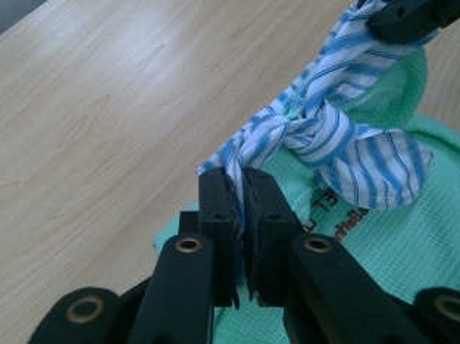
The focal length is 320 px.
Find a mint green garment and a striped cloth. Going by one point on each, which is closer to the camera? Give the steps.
Mint green garment: at (428, 244), depth: about 16.4 cm
Striped cloth: at (368, 160), depth: about 11.4 cm
Compare the depths: 11.4 < 16.4
Closer to the camera: striped cloth
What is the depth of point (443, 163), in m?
0.183
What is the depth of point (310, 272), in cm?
6.0
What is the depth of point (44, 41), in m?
0.325
